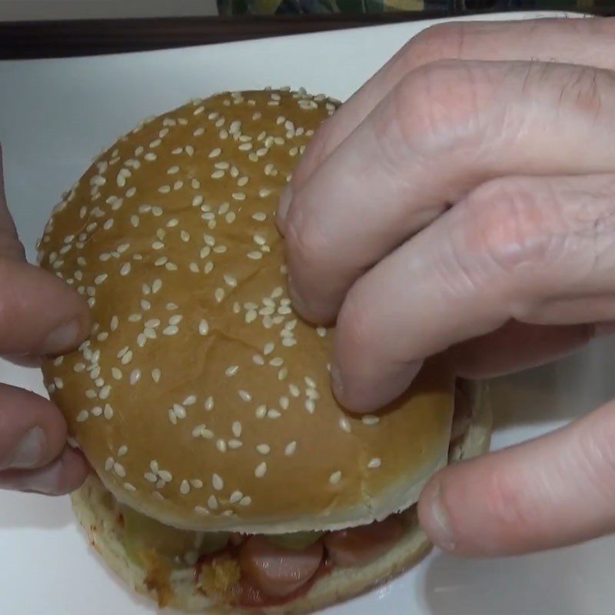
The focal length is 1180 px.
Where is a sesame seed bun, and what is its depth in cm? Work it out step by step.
Position in the image: (220, 337)
Opposite edges: (134, 131), (303, 527)
Span in the image = sqrt((303 - 134)**2 + (527 - 131)**2) = 431 px
Actual span ~ 10.5 cm
Depth = focal length * actual span / span in the image = 1180 * 10.5 / 431 = 28.7 cm
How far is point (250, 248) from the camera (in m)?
0.30
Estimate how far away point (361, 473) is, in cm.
28.1
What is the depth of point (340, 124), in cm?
27.0
